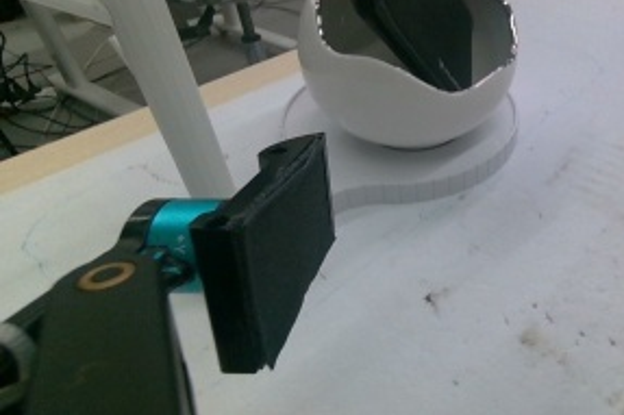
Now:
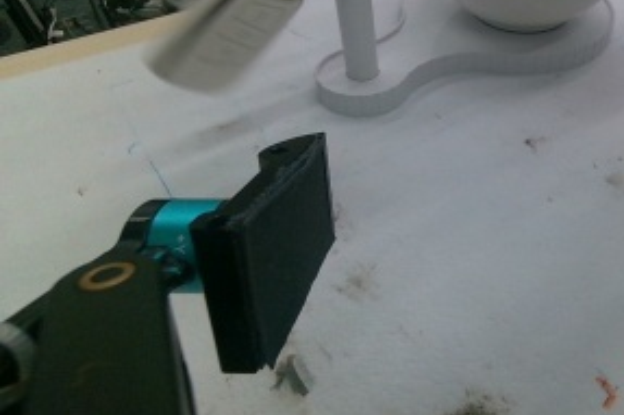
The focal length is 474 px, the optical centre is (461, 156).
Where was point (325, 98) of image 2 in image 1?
hidden
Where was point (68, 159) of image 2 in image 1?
out of view
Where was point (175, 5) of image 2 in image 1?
[72, 93]
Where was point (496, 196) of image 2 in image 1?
[392, 389]
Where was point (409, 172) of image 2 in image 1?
[286, 369]
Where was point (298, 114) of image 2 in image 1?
hidden
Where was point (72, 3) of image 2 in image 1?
out of view
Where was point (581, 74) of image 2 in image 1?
[487, 191]
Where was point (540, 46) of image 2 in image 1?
[438, 166]
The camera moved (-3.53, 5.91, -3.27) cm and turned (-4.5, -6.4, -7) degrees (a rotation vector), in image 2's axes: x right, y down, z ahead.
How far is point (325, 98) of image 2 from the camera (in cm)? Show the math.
In image 1: hidden, so can't triangulate
Estimated depth ≈ 28.8 cm
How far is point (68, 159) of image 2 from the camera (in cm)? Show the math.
In image 1: out of view, so can't triangulate
Estimated depth ≈ 24.9 cm
